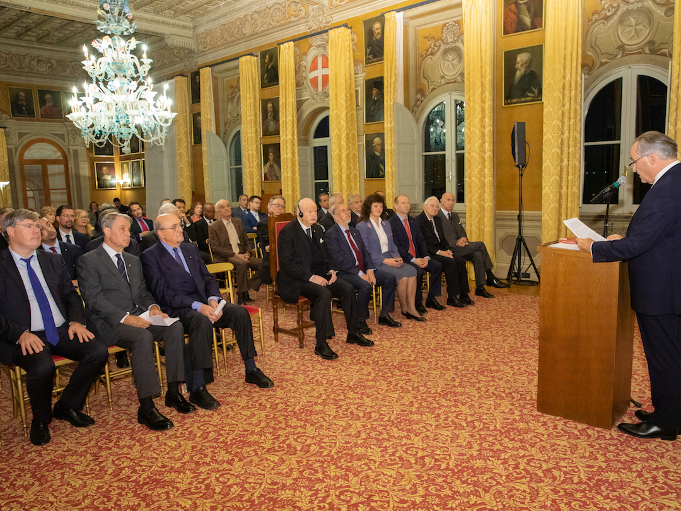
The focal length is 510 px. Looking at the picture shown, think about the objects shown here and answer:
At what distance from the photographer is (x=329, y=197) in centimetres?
826

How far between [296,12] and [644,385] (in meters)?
9.23

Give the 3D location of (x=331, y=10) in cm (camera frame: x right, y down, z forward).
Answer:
(-17, -465, 966)

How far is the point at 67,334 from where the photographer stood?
353 cm

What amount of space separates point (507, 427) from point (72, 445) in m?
2.78

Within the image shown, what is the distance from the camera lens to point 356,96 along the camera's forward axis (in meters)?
9.60

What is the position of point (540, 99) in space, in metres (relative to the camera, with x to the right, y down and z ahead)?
(2.93, -2.29, 7.46)

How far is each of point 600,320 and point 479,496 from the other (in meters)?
1.30

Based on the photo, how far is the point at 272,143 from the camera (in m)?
11.3

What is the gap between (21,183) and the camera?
570 inches

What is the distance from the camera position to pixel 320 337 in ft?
15.8

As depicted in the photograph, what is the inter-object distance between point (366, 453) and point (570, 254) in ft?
5.69

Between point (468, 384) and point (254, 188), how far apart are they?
8540 millimetres

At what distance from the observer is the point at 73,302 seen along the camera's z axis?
363cm

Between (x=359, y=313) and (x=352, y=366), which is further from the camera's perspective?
(x=359, y=313)

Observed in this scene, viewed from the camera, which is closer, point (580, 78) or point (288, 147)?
point (580, 78)

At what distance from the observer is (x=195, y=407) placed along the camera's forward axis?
3.69 meters

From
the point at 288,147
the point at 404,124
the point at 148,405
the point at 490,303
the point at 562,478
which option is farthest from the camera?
the point at 288,147

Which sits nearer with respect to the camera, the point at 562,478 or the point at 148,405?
the point at 562,478

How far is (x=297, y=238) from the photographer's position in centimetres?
506

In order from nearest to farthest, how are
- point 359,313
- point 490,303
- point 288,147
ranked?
point 359,313, point 490,303, point 288,147

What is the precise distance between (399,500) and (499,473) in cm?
61

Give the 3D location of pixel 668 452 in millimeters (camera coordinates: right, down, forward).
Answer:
(1879, 1130, 2914)
